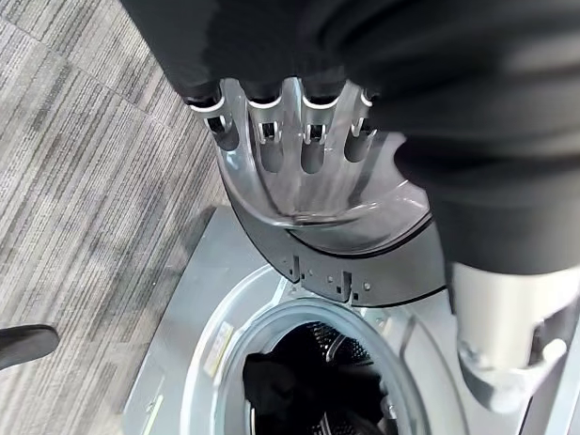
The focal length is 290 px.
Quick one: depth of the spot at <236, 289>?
54.5cm

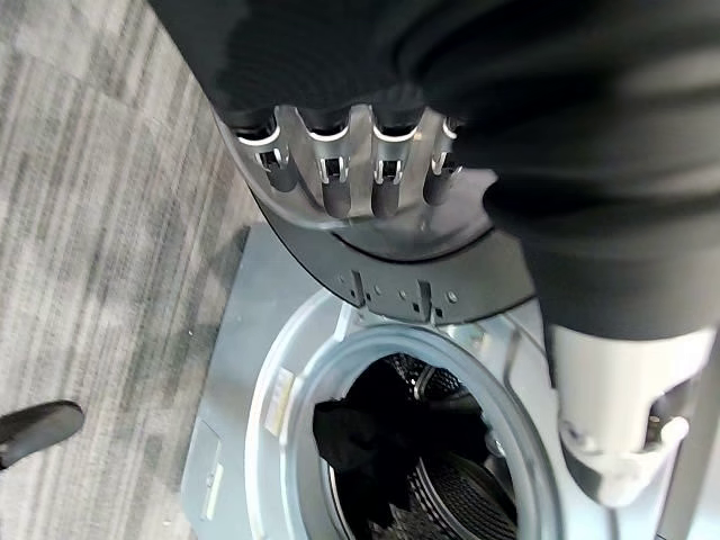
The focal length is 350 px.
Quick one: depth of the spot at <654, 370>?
6.6cm

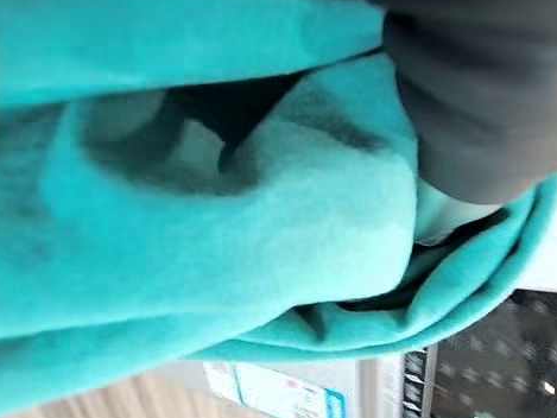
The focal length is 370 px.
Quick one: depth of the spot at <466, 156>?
7.4cm

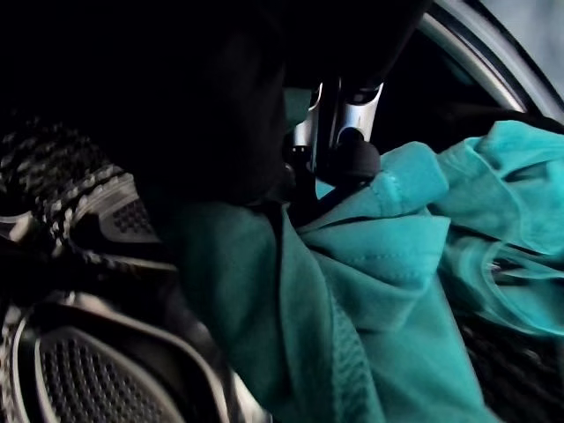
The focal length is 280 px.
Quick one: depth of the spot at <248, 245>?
7.4cm

